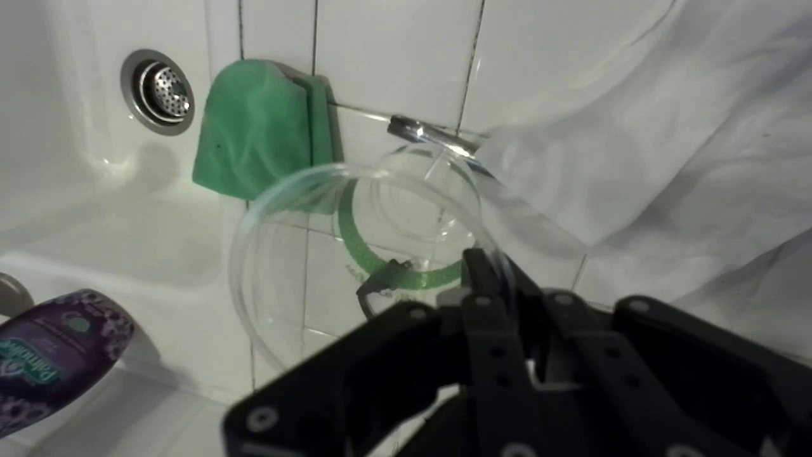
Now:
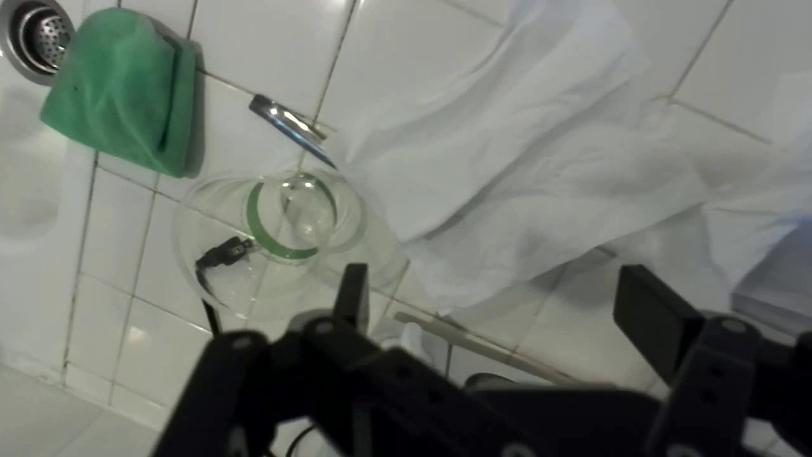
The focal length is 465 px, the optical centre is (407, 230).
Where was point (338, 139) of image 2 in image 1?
[491, 145]
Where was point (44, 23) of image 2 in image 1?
[158, 76]
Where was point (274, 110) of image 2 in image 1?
[420, 131]
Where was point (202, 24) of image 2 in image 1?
[324, 57]
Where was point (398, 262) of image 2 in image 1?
[570, 261]
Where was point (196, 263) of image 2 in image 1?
[359, 290]
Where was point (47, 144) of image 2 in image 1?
[186, 188]
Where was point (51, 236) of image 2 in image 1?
[221, 284]
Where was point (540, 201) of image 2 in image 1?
[748, 170]
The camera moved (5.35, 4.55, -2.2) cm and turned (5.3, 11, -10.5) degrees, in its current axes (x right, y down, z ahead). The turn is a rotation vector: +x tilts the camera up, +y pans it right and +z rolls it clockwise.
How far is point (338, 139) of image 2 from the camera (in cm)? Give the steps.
In image 1: (491, 145)
Lens distortion: small
Corrected for the turn = (491, 145) rotated by (-5.3, -11, 10.5) degrees = (411, 198)
Shift in x = 411 - 338 = 73 px
Pixels from centre = 411 - 407 = 4 px
Depth = (focal length * move right - pixels from centre * move ahead) / shift = (465 * 5.35 - 4 * (-2.2)) / 73 = (2487.75 - (-8.8)) / 73 = 2496.55 / 73 = 34.2 cm
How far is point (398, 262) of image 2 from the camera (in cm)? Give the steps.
In image 1: (570, 261)
Lens distortion: small
Corrected for the turn = (570, 261) rotated by (-5.3, -11, 10.5) degrees = (465, 322)
Shift in x = 465 - 398 = 67 px
Pixels from centre = 465 - 407 = 58 px
Depth = (focal length * move right - pixels from centre * move ahead) / shift = (465 * 5.35 - 58 * (-2.2)) / 67 = (2487.75 - (-127.6)) / 67 = 2615.35 / 67 = 39.0 cm
